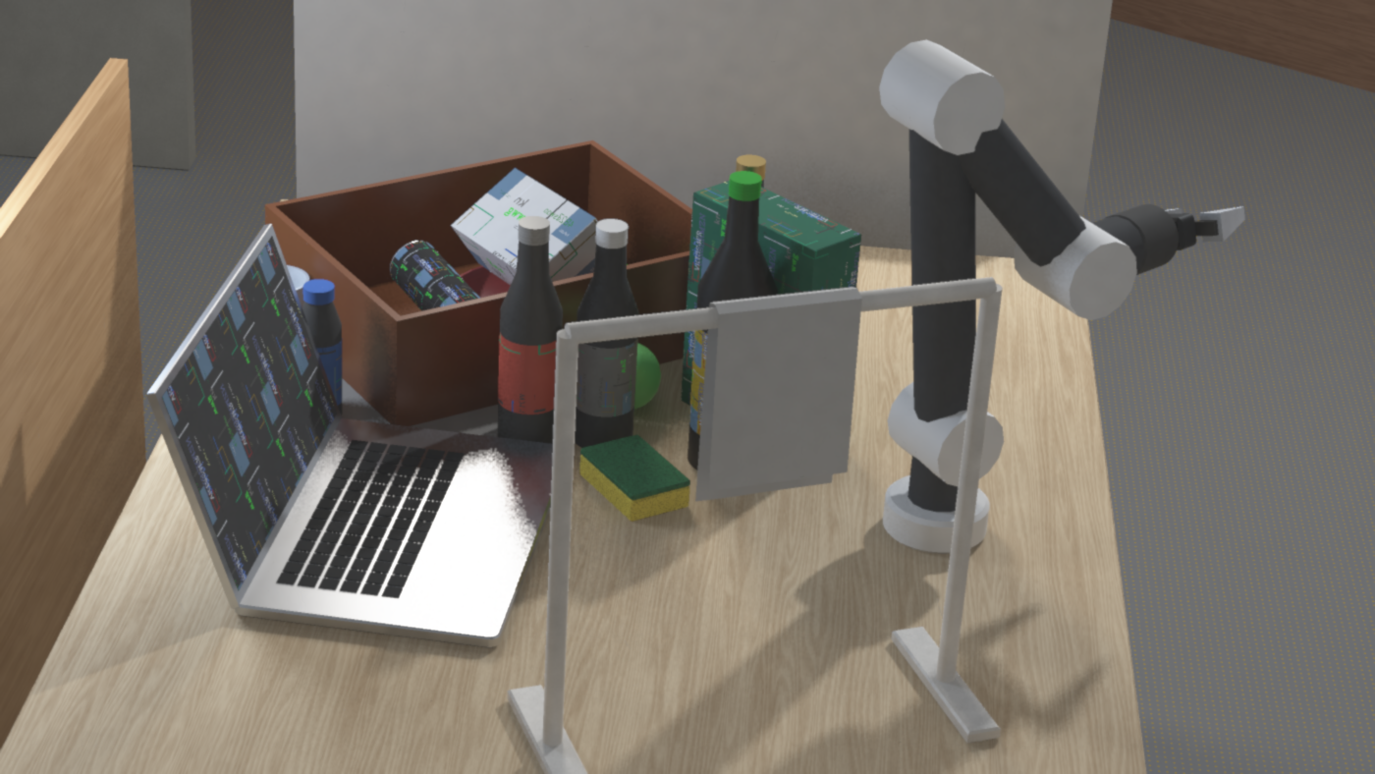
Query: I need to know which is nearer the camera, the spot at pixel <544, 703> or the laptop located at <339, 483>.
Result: spot at pixel <544, 703>
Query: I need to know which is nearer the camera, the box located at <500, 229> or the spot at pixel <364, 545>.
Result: spot at pixel <364, 545>
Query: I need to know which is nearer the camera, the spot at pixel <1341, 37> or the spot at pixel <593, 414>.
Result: spot at pixel <593, 414>
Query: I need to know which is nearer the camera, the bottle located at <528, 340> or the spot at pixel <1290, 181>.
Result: bottle located at <528, 340>
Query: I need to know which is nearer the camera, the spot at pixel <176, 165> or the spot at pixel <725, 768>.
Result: spot at pixel <725, 768>
